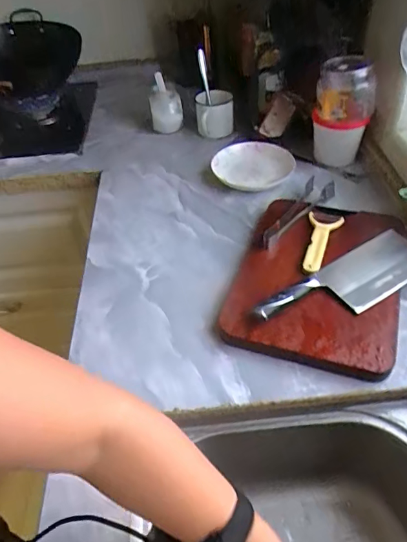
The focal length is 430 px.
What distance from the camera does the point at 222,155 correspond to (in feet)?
3.148

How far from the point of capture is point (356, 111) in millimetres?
868

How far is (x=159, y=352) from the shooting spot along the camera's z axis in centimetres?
63.3

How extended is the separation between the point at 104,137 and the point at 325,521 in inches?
38.72

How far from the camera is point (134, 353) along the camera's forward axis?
0.623 m

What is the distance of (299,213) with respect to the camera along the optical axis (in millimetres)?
777

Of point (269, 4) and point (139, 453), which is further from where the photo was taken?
point (269, 4)

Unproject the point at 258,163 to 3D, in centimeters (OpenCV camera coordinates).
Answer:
(12.1, -23.9, 95.3)

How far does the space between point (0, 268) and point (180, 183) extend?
0.610 m

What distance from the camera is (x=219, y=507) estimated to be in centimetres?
37.6

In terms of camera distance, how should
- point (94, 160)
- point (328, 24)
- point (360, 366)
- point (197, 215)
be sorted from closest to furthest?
point (360, 366) → point (197, 215) → point (328, 24) → point (94, 160)

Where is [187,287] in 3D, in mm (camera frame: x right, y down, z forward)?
(-27, 27, 714)

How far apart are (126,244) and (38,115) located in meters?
0.682

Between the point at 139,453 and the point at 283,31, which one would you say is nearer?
the point at 139,453

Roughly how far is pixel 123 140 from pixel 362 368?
0.849 m

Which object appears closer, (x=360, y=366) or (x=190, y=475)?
(x=190, y=475)

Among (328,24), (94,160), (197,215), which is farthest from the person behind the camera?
(94,160)

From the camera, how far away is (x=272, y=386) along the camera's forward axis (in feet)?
1.862

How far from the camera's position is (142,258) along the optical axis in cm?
77.5

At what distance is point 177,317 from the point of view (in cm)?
67.7

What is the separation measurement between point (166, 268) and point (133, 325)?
0.133 meters

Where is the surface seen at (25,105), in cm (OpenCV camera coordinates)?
(-49.9, -46.4, 120.2)

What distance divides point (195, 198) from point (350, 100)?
0.364 m
